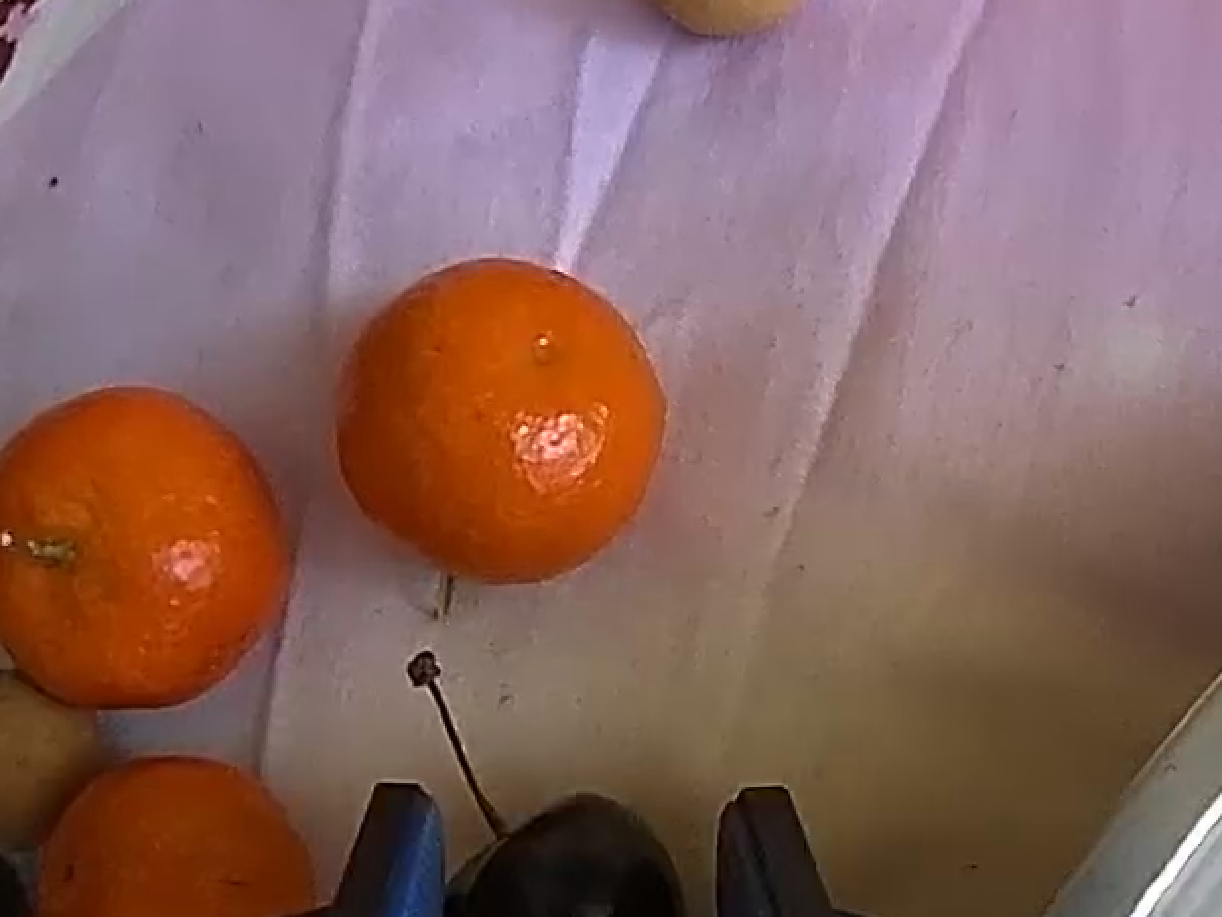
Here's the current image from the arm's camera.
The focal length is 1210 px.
The orange @ 495,405 — how wide is it in reality? Round it.
Roughly 4 cm
Tell me the distance between the camera and the dark cherry @ 560,914. Round it.
Roughly 12 cm
Tell me the distance between the camera and the orange @ 495,405. Round it.
Roughly 13 cm
